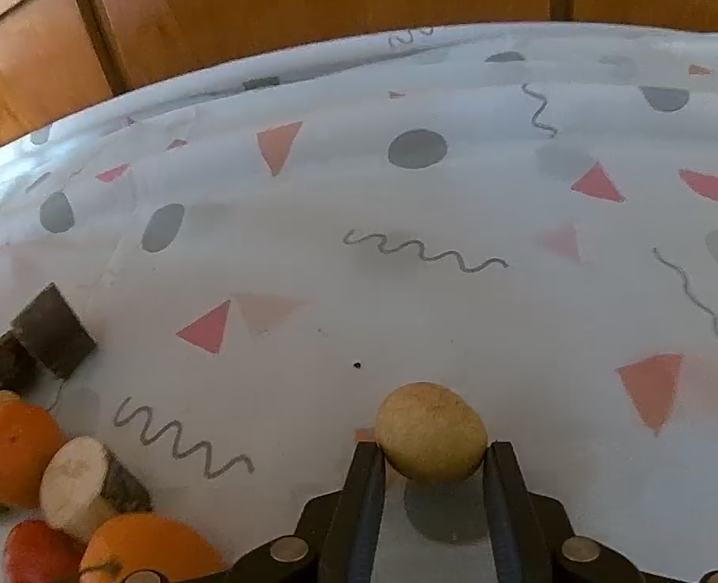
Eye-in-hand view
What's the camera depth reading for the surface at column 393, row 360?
16cm.
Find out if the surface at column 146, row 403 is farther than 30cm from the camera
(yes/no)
no
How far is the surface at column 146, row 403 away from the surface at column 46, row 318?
That's roughly 6cm.
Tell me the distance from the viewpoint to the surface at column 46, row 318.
Roughly 17cm.
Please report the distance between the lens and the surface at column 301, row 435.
The camera is 15cm from the surface at column 301, row 435.
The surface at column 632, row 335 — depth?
14cm, roughly.
